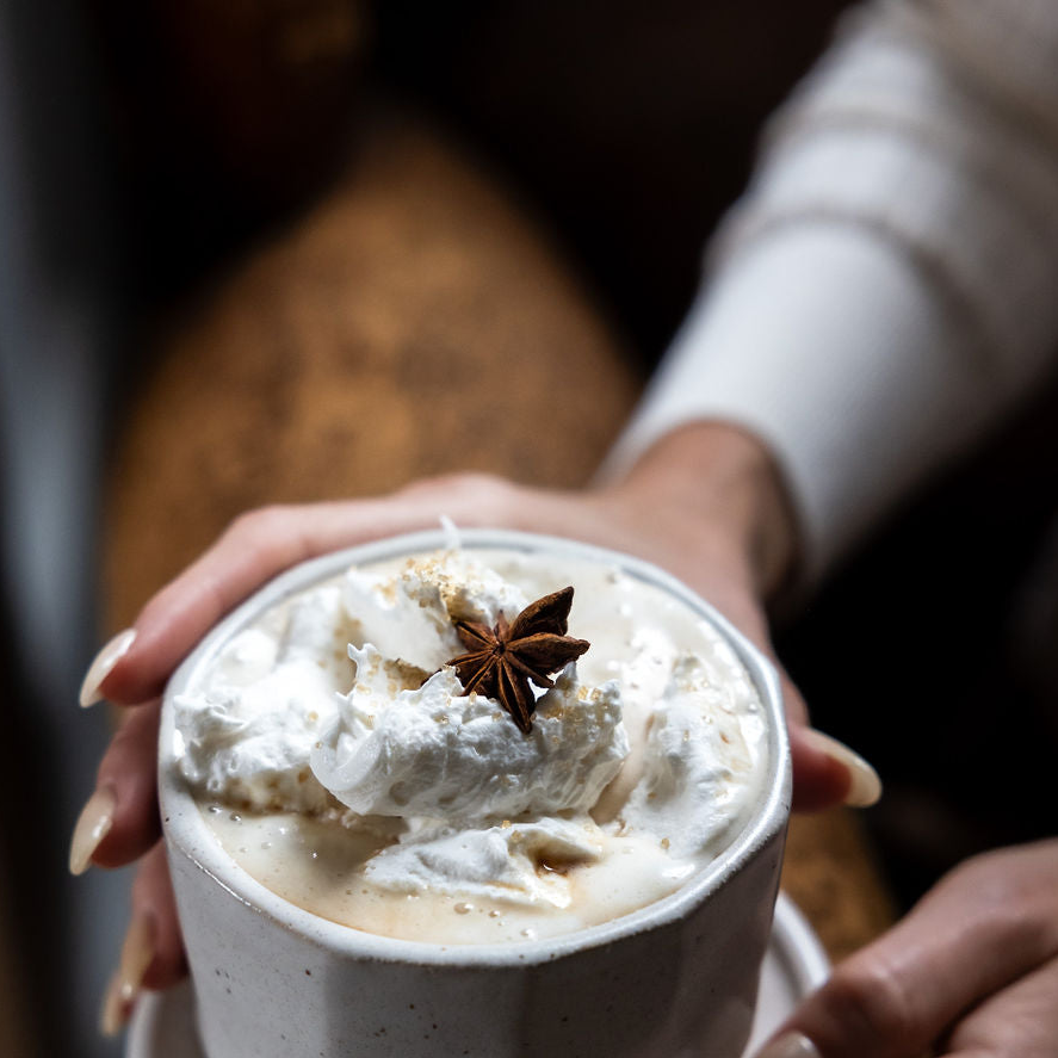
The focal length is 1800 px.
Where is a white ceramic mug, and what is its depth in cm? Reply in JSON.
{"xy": [474, 1010], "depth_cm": 27.3}
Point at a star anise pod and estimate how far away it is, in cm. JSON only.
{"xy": [518, 655], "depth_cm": 29.7}
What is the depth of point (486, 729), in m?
0.288
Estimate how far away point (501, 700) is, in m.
0.292
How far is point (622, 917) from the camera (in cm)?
27.9
